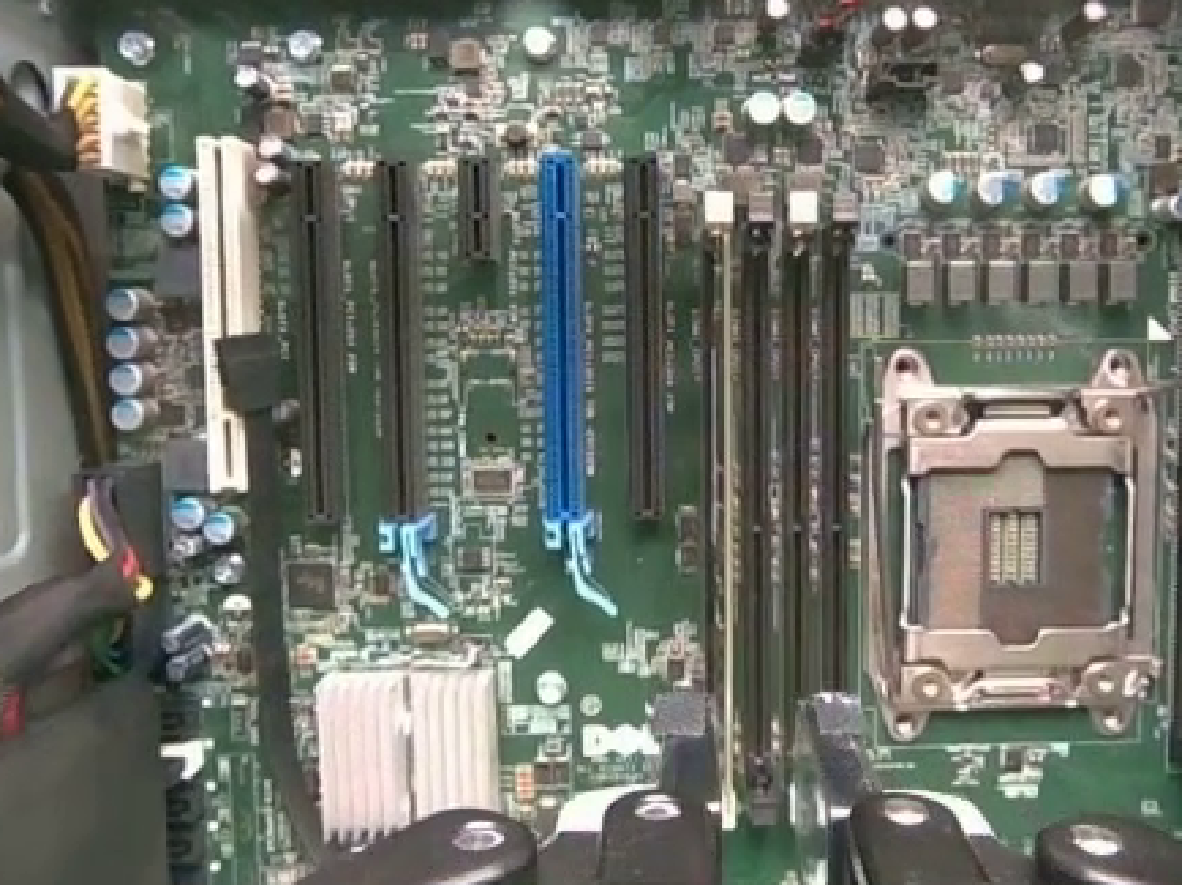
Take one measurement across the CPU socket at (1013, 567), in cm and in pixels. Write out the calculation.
Actual size ≈ 8.5 cm
Endpoints: (1013, 388), (1013, 709)
Apparent size = 709 - 388 = 321 px
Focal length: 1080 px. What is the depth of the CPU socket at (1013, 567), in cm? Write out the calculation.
Distance = focal length * actual size / apparent size = 1080 * 8.5 / 321 = 28.6 cm
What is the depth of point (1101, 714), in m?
0.287
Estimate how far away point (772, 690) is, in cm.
28.1
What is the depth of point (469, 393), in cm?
27.7
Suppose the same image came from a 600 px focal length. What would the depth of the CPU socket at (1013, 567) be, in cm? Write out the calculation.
Distance = focal length * actual size / apparent size = 600 * 8.5 / 321 = 15.9 cm
